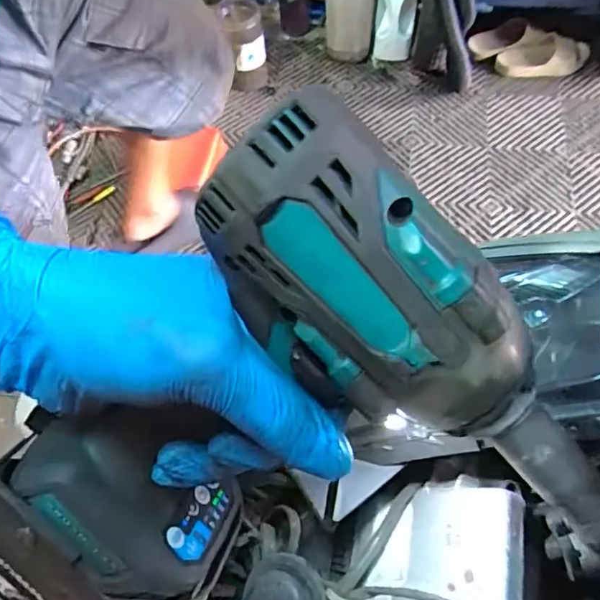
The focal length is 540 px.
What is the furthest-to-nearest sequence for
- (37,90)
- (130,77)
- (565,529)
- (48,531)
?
(130,77) → (37,90) → (565,529) → (48,531)

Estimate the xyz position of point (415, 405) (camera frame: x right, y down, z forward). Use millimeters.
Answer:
(36, 33, 166)

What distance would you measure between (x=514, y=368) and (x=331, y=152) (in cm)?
8.4

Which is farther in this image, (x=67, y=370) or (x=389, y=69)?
(x=389, y=69)

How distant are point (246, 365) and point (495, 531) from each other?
0.486 ft

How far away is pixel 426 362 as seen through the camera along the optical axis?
0.154 meters

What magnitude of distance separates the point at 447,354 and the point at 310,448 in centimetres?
5.8

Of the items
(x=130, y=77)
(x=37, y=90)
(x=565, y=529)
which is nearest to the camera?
(x=565, y=529)

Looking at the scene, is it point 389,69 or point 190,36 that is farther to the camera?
point 389,69

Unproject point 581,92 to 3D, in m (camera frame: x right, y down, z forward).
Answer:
(0.777, -0.571, 1.478)

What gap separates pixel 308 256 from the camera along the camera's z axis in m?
0.150

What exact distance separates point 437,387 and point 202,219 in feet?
0.283

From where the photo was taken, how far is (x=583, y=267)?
0.787ft

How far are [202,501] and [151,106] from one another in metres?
0.658

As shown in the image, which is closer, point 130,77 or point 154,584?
point 154,584

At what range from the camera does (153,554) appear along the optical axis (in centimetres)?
21.2

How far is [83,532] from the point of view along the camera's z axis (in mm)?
207

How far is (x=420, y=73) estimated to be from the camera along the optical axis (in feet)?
5.127

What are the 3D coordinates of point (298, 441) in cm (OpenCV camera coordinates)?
(0.0, 4.7, 17.7)

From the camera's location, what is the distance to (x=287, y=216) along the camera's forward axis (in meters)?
0.148

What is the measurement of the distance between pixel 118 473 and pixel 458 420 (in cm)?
13.4

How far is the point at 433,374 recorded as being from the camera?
155 millimetres

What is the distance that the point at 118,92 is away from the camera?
74.3 cm
